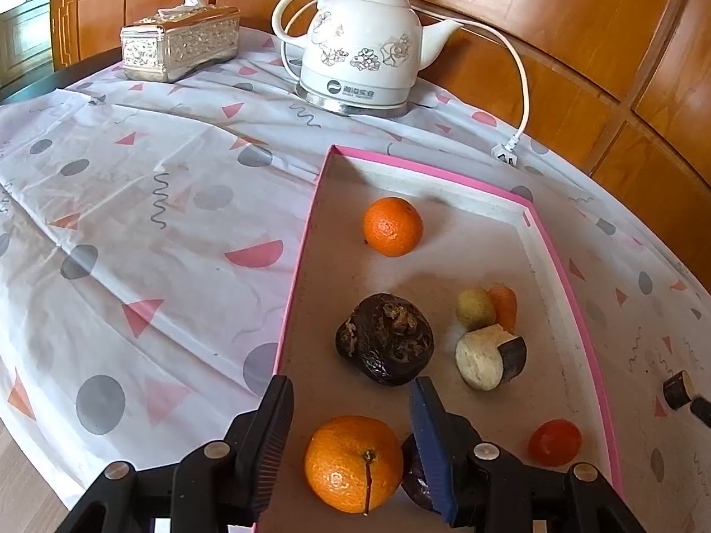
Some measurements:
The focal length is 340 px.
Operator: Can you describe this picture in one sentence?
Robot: A black gripper reaches over a pink-edged tray of fruit and vegetable pieces on a table with a patterned cloth, with a kettle and a tissue box behind it.
Operator: between the patterned tablecloth at <128, 241> and the white kettle at <361, 53> which is further from camera
Return JSON.
Robot: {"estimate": "white kettle"}
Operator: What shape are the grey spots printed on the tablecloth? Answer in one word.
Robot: Round
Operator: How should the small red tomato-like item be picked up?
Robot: Gently, without squeezing it hard.
